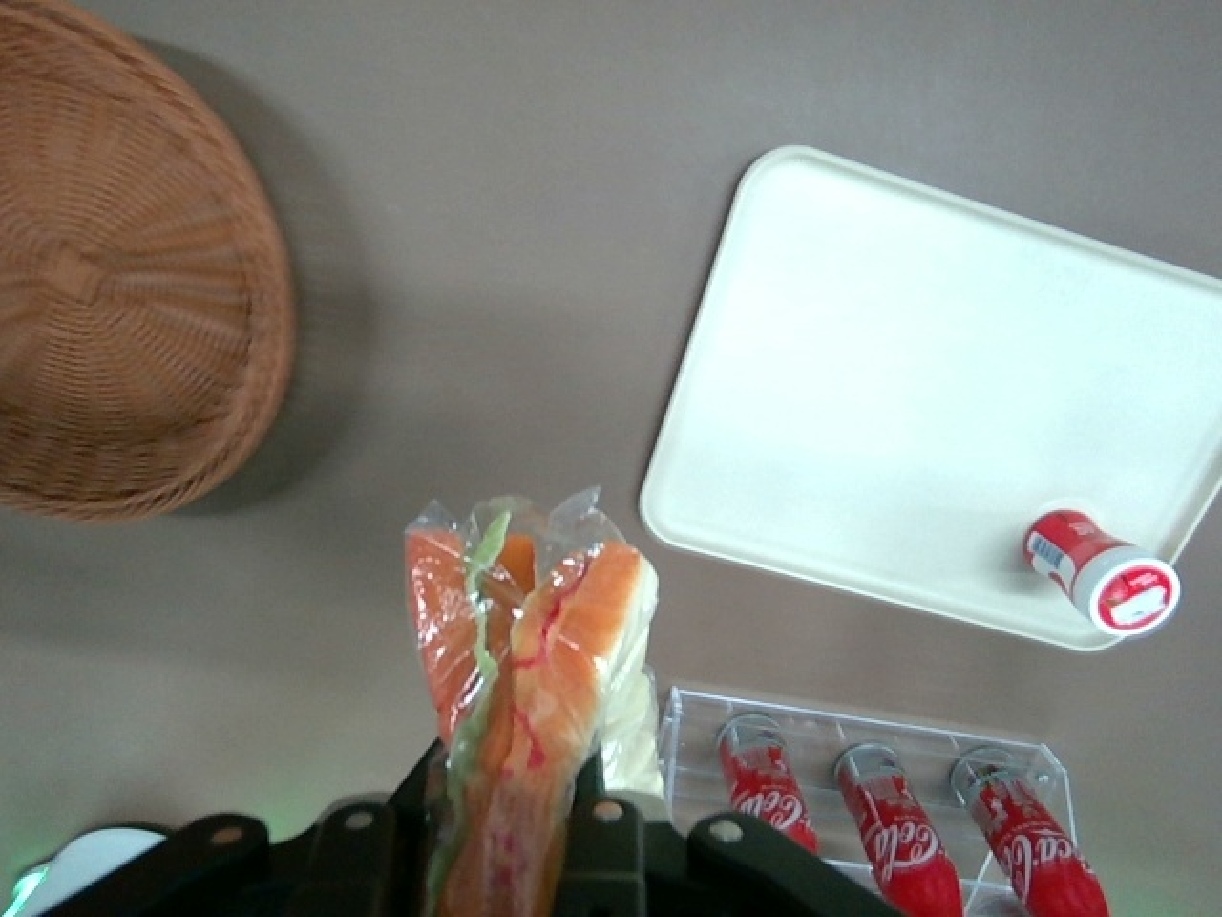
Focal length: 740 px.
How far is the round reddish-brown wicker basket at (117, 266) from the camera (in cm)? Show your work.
Physical size ≈ 25.8 cm
Edge pixels: (148, 52), (148, 514)
Size in pixels = 514 - 52 = 462 px
Depth = focal length × physical size / size in pixels = 740 × 25.8 / 462 = 41.3 cm
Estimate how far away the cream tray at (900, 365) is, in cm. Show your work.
Physical size ≈ 27.0 cm
Edge pixels: (894, 602), (1017, 216)
Size in pixels = √((1017 - 894)² + (602 - 216)²) = 405 px
Depth = focal length × physical size / size in pixels = 740 × 27.0 / 405 = 49.3 cm
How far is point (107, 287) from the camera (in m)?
0.449
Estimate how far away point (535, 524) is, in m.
0.187
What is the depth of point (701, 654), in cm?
55.5
